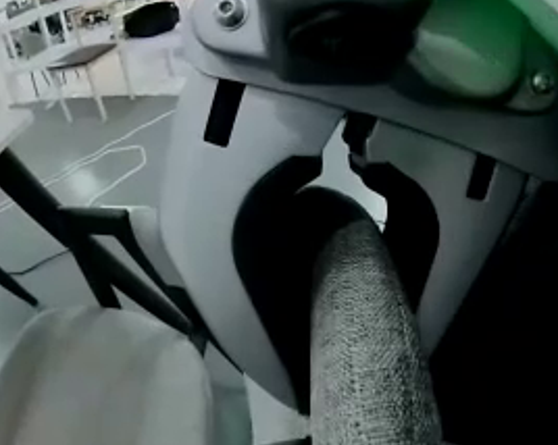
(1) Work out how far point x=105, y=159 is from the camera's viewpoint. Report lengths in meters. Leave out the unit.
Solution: 1.737
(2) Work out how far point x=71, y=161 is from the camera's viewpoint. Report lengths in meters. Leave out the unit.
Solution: 1.776
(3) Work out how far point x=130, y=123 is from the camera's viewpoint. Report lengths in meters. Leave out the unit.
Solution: 2.012
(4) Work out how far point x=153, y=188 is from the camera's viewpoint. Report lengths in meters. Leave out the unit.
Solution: 1.495
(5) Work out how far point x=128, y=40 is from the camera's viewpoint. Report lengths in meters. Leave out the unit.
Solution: 2.190
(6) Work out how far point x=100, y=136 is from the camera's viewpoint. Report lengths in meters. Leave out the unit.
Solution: 1.942
